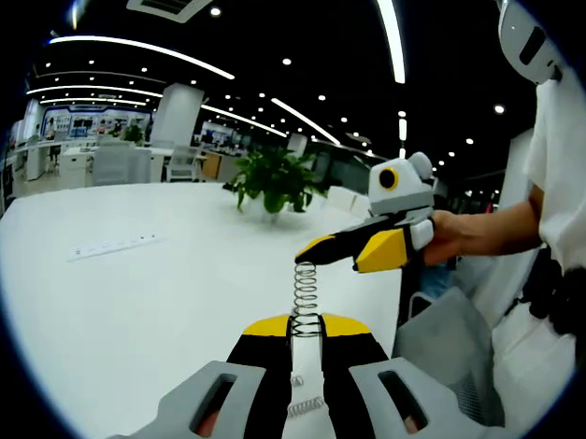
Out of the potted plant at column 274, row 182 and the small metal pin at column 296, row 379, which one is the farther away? I'd go with the potted plant.
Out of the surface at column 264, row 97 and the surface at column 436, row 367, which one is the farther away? I'd go with the surface at column 264, row 97.
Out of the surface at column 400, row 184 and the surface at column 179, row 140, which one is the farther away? I'd go with the surface at column 179, row 140.
